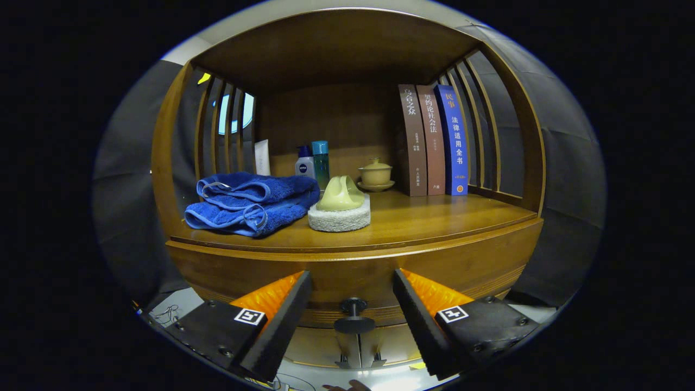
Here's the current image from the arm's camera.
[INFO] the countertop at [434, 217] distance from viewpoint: 7.8 inches
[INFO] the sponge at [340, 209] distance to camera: 7.4 inches
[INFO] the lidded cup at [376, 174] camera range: 14.8 inches
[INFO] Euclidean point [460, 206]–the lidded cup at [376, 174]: 7.8 inches
